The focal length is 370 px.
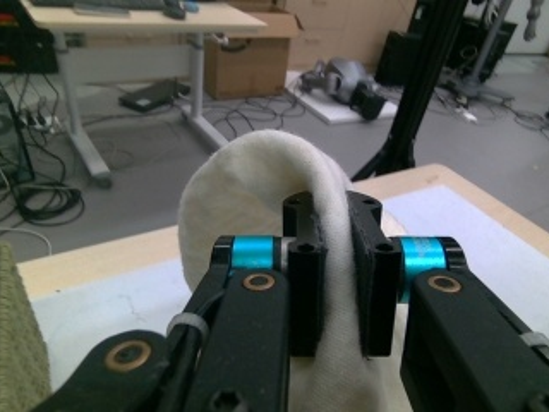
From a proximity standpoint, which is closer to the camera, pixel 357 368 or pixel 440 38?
pixel 357 368

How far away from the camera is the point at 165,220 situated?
56.75 inches

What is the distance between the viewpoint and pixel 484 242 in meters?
0.53

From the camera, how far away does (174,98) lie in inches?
90.36

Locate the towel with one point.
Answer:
(263,184)

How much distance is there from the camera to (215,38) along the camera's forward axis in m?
2.21

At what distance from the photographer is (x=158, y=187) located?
1.60 m

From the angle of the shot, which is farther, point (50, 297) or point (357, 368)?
point (50, 297)

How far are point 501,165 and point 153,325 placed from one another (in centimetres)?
242.4

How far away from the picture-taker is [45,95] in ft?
6.97

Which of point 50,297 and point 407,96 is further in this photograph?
point 407,96

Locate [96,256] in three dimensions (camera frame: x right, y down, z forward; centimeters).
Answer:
(-20.0, 5.7, 42.9)

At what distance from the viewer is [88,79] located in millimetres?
1688

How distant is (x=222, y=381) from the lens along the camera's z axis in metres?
0.05

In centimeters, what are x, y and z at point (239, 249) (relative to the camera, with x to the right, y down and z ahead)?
(-0.8, 1.0, 8.5)

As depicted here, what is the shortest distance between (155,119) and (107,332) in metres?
1.91

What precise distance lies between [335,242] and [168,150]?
1857 mm

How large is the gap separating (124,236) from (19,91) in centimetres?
137.2
